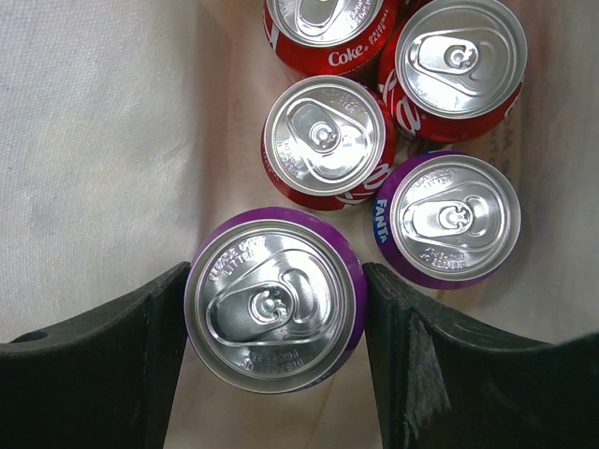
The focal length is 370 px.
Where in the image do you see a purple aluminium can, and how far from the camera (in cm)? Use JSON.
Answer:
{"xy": [271, 309], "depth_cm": 11.7}

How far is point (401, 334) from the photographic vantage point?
0.099 metres

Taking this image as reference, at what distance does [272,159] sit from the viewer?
160 millimetres

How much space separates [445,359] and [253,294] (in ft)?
0.205

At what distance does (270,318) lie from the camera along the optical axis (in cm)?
11.7

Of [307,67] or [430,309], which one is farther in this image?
[307,67]

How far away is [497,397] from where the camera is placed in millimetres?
57

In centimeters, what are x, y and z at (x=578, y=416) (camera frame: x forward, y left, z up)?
(4.5, -3.4, -2.3)

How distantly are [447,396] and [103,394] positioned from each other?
7.1 cm

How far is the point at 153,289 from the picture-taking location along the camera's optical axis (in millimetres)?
109

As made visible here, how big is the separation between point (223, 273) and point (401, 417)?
0.067 m

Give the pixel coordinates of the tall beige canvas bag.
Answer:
[94,140]

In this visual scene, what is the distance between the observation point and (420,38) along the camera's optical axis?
152mm

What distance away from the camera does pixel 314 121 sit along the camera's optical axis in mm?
161

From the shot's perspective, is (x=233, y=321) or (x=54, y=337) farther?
(x=233, y=321)

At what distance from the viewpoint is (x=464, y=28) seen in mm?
149

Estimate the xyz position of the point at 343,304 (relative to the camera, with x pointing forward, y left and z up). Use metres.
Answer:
(0.118, -0.014, -0.024)

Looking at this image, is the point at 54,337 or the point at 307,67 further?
the point at 307,67
